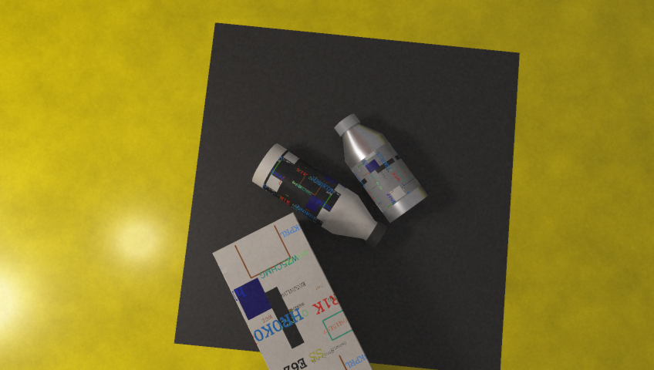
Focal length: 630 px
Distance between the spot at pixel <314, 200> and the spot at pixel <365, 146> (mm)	87
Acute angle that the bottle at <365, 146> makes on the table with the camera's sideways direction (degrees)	54
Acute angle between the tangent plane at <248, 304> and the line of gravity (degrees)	90
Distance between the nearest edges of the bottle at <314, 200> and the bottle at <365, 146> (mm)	6
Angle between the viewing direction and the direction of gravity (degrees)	8
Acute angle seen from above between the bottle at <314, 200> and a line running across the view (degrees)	33
